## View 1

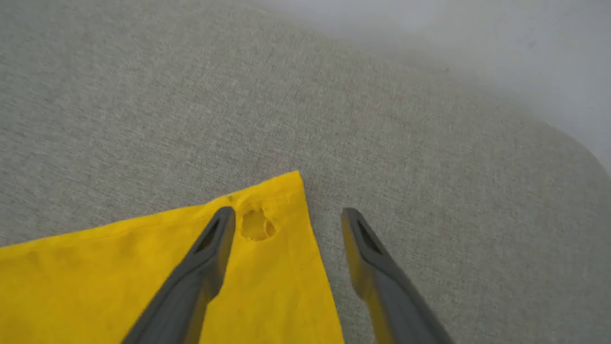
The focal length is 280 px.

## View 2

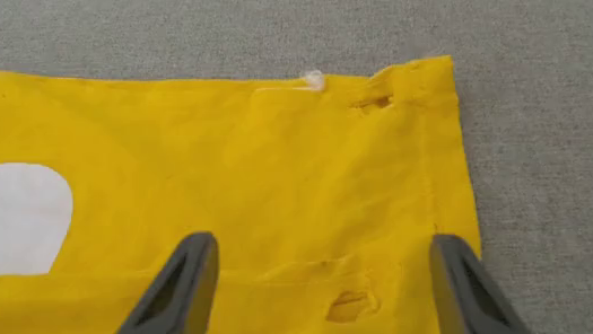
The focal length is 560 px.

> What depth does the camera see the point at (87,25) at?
31.4 cm
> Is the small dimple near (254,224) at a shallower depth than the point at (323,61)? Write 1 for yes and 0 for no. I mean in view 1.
1
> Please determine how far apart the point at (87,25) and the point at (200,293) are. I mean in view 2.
26.1 cm
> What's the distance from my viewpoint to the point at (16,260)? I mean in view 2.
19.9 cm
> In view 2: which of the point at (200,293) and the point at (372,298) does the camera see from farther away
the point at (372,298)
